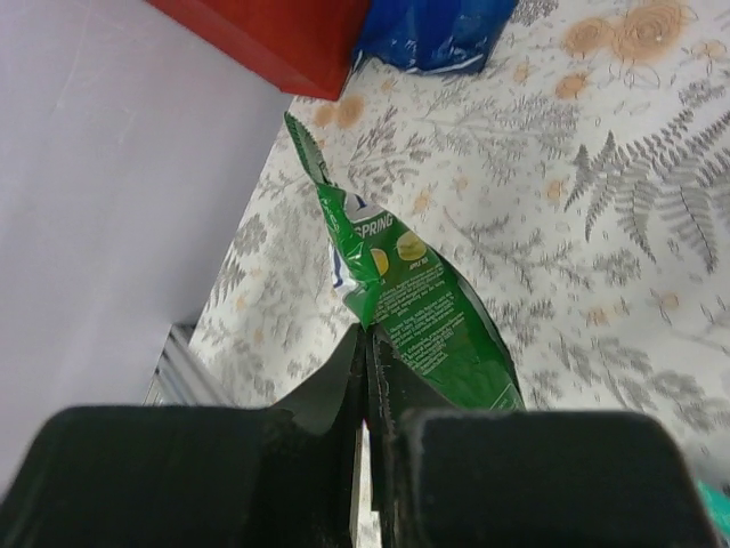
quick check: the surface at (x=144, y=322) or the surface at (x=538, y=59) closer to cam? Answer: the surface at (x=538, y=59)
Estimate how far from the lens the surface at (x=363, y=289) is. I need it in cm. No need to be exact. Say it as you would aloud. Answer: fifteen centimetres
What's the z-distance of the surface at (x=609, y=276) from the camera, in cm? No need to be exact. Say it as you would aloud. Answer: twenty-nine centimetres
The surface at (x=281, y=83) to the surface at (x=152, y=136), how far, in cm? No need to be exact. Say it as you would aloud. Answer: sixteen centimetres
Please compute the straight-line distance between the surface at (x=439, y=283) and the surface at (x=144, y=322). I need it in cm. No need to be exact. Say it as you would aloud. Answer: fifty-seven centimetres
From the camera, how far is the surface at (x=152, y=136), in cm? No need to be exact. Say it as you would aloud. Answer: fifty-two centimetres
